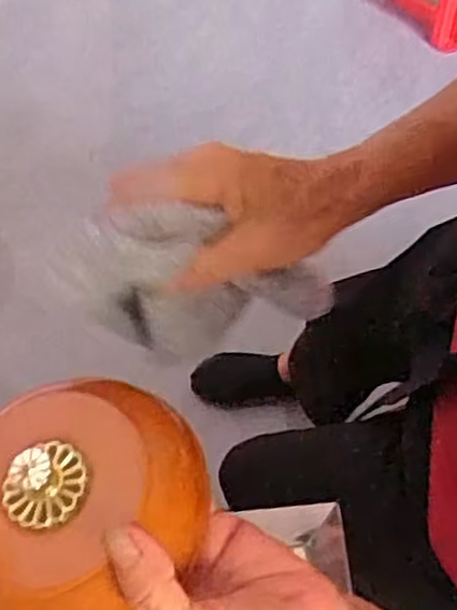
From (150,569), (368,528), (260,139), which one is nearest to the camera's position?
(150,569)

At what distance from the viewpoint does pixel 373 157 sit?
377 mm

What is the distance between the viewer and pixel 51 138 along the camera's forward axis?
55.35 inches

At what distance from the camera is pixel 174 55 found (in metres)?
1.468

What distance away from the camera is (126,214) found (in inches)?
13.28

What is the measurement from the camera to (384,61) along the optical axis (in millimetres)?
1467

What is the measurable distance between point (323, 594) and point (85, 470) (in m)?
0.114

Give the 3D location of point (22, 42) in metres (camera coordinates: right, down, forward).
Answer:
(-0.388, -0.496, 1.420)

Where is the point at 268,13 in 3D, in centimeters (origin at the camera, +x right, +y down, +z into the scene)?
(8.1, -59.1, 151.5)

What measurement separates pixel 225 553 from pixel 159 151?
116.2 centimetres

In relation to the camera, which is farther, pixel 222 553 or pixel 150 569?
pixel 222 553

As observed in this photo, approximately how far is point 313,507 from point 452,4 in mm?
1063

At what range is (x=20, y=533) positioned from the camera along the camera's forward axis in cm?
33.3

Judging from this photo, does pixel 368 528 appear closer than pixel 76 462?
No

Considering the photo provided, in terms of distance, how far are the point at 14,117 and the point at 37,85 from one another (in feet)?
0.254

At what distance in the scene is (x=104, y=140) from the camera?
1.427 m

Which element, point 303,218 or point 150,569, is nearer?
point 150,569

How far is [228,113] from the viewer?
1.460 meters

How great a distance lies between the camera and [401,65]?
1.462 meters

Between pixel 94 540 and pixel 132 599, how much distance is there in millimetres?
31

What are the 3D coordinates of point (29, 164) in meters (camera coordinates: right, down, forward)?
(-0.362, -0.259, 1.389)

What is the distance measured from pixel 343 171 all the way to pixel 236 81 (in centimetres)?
116.3

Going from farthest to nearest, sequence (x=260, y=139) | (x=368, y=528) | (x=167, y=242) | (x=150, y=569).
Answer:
(x=260, y=139) → (x=368, y=528) → (x=167, y=242) → (x=150, y=569)
